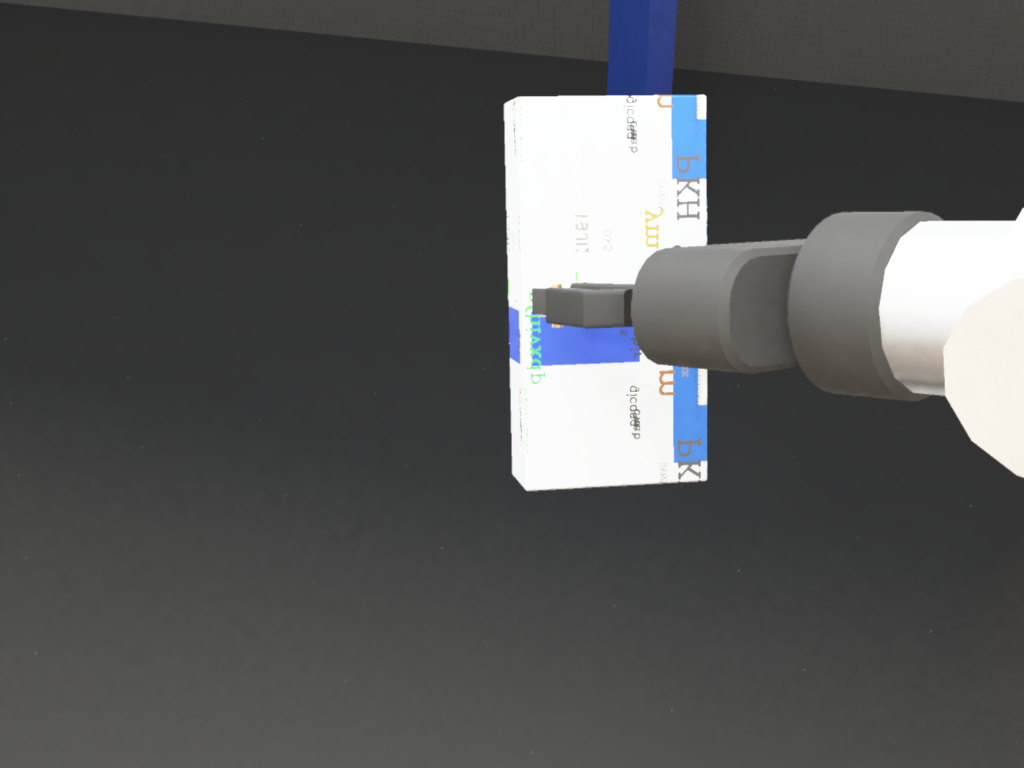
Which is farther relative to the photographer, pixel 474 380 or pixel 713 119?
pixel 713 119

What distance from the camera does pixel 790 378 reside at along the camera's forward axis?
7.298 feet

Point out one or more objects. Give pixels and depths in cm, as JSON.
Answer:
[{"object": "box", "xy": [600, 228], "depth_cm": 63.2}]

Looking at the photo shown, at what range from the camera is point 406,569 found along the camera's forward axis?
1904 mm

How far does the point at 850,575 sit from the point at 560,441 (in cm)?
133.4

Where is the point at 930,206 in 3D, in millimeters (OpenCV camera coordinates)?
(805, -341, 2636)

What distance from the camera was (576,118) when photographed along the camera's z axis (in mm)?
624

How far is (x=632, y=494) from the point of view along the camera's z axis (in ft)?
6.612

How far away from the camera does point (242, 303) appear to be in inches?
95.42

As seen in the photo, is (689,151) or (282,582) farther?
(282,582)

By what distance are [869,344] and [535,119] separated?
0.640 ft

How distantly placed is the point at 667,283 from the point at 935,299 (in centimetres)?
10.1

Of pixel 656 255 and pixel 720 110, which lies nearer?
pixel 656 255

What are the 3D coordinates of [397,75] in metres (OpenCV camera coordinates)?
(-0.262, -0.705, 3.133)

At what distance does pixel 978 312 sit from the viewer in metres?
0.452

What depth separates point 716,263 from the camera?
0.522m

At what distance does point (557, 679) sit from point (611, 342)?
1.176 metres

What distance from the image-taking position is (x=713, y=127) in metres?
2.906
